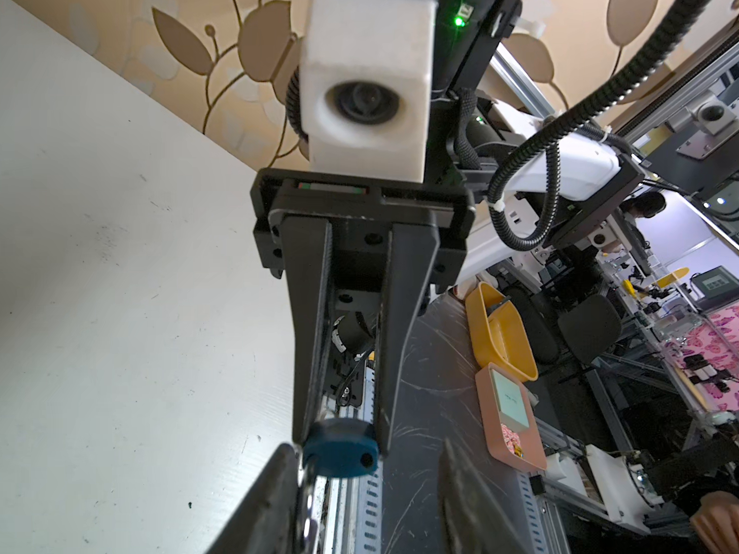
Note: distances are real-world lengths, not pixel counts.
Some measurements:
straight-line distance pixel (43, 269) to pixel (189, 396): 188 mm
pixel (400, 462) behind pixel (43, 269) (depth): 152 mm
closer one (pixel (584, 67), pixel (352, 426)): Pixel (352, 426)
